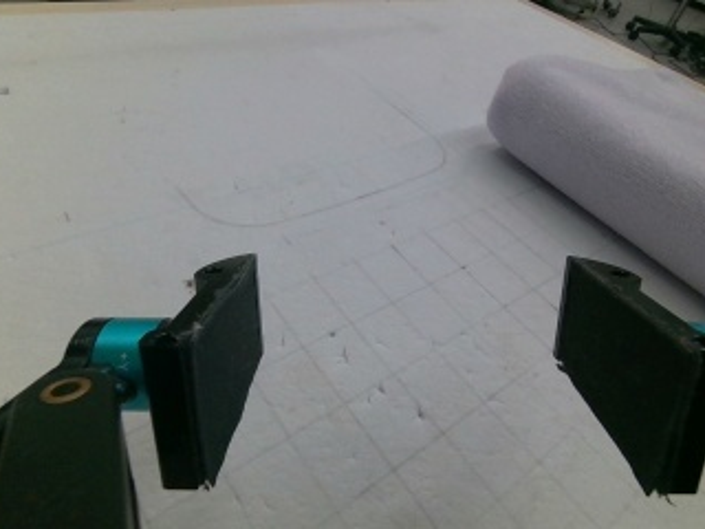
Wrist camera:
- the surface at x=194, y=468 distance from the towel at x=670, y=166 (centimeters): 22.0
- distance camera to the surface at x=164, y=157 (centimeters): 21.7
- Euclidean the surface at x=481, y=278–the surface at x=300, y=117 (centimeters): 13.6
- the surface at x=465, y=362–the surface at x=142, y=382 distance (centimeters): 11.6
